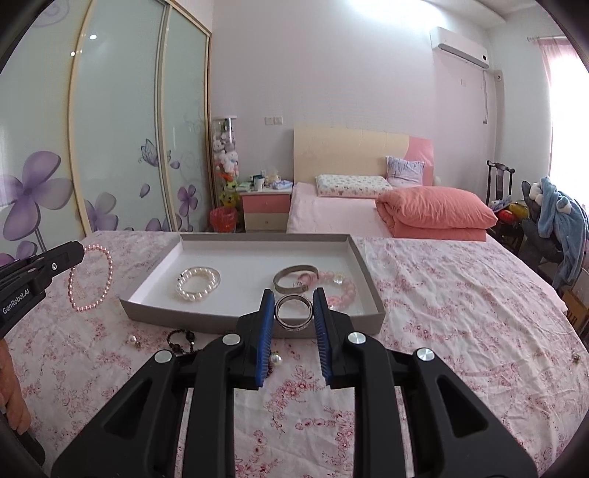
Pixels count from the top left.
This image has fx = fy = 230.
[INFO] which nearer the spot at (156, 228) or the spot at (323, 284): The spot at (323, 284).
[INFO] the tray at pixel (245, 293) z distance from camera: 30 centimetres.
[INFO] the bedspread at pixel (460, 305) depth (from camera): 25 centimetres.
